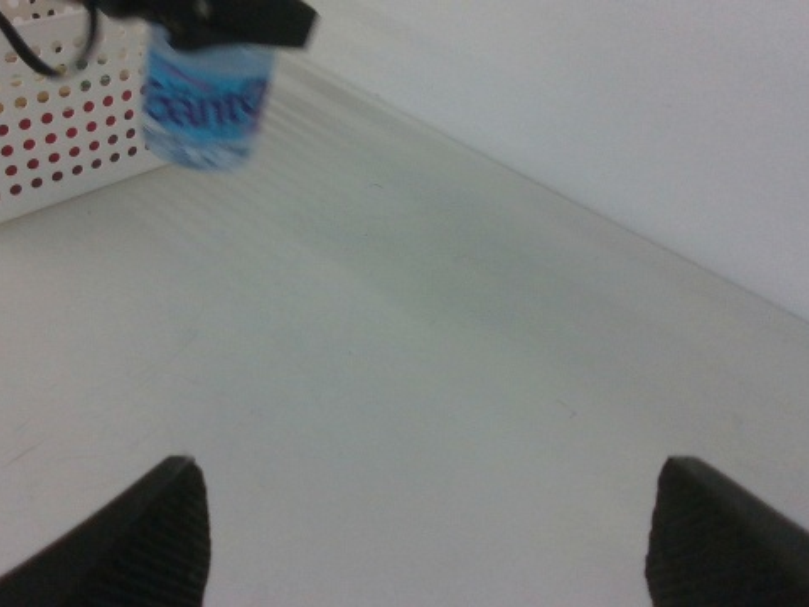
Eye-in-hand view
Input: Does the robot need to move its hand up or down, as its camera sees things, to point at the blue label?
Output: up
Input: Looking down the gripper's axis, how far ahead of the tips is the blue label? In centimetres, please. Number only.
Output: 29.0
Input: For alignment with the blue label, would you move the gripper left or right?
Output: left
